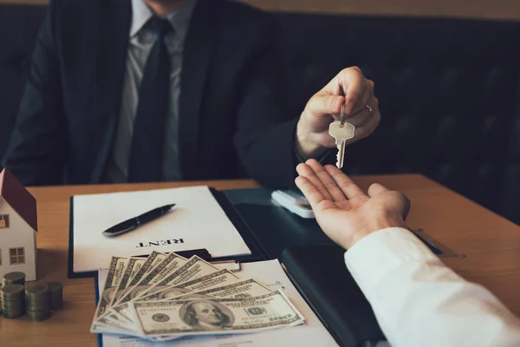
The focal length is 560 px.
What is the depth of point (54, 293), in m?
0.641
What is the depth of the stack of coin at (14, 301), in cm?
61.5
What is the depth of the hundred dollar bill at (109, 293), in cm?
65.8
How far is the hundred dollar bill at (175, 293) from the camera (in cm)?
64.9
